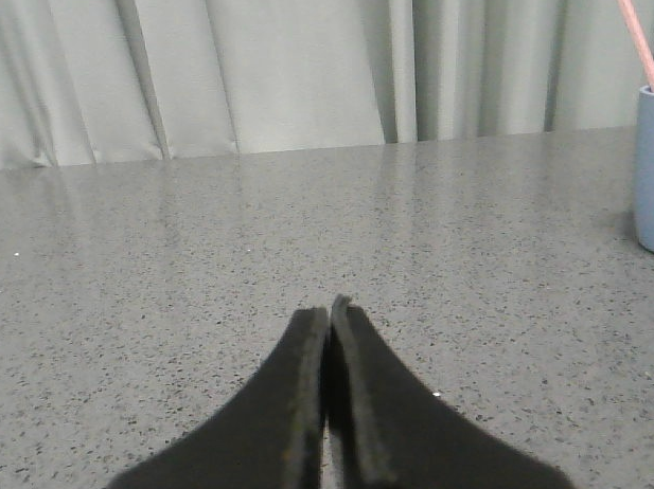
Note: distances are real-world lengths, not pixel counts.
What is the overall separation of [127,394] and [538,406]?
187 mm

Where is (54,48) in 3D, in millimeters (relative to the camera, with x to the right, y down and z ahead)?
(-326, -235, 617)

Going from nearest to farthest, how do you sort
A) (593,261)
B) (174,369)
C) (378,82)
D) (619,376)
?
(619,376)
(174,369)
(593,261)
(378,82)

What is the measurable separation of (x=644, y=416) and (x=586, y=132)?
1.767ft

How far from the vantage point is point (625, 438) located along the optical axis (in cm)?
20.9

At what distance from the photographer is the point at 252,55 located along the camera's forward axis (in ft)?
2.107

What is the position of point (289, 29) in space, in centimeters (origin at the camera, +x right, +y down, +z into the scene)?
(-4.5, -26.4, 62.7)

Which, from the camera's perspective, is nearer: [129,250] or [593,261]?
[593,261]

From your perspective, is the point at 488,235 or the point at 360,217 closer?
the point at 488,235

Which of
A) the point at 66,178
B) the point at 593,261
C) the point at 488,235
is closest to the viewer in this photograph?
the point at 593,261

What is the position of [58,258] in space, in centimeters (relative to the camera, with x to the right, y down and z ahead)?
(-20.5, 1.1, 40.2)

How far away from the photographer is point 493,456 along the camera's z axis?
2.54 inches

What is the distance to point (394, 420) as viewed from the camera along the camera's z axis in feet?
0.238

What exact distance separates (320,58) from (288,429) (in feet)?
2.051

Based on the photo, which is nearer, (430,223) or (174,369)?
(174,369)

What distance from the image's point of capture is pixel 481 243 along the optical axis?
381mm

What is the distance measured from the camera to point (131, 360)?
27.6cm

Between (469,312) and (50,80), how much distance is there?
1.921 feet

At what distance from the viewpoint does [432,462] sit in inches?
2.46

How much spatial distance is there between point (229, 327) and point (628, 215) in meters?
0.324

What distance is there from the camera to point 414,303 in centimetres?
31.1

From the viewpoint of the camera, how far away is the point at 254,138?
2.236 ft

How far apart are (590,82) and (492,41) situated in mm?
144
